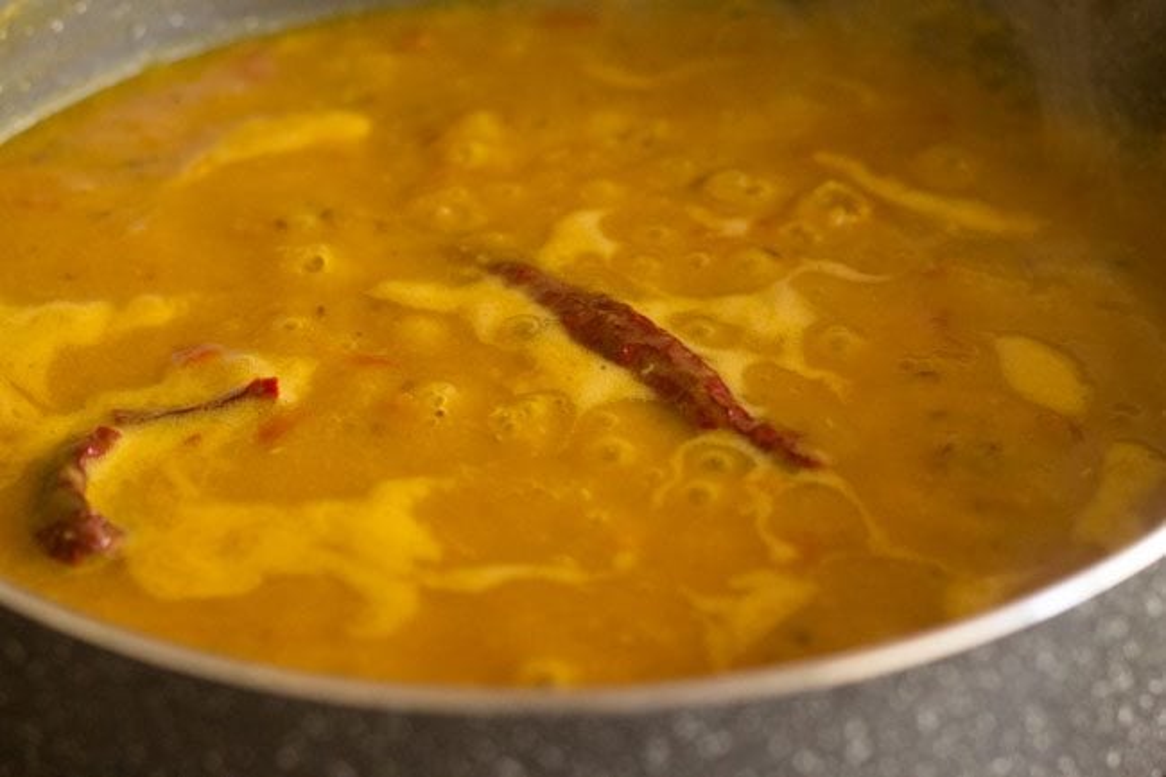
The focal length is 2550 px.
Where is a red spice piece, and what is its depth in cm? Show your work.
Location: (652, 357)
Edge pixels: (501, 261), (820, 465)
Span in the image = √((820 - 501)² + (465 - 261)²) = 379 px
Real span ≈ 6.0 cm
Depth = focal length × real span / span in the image = 2550 × 6.0 / 379 = 40.4 cm
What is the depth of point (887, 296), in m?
0.424
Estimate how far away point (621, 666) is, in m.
0.352
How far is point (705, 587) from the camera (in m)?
0.365
